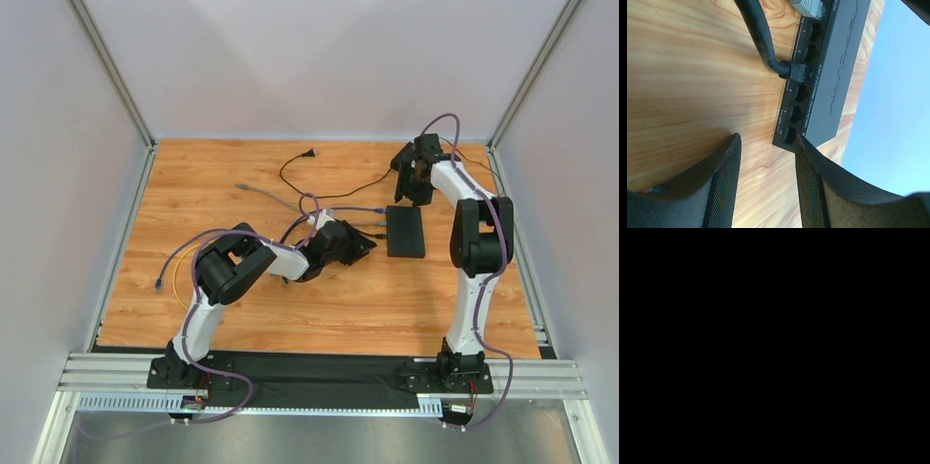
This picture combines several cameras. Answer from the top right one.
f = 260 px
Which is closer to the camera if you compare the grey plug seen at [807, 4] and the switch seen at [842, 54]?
The grey plug.
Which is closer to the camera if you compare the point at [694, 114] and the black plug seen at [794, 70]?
The point at [694, 114].
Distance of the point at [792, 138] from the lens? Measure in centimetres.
19.0 cm.
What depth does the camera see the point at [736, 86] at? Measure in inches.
5.4 in.
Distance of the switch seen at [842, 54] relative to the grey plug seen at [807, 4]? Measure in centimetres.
7.2 cm.
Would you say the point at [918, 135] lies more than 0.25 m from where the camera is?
Yes.
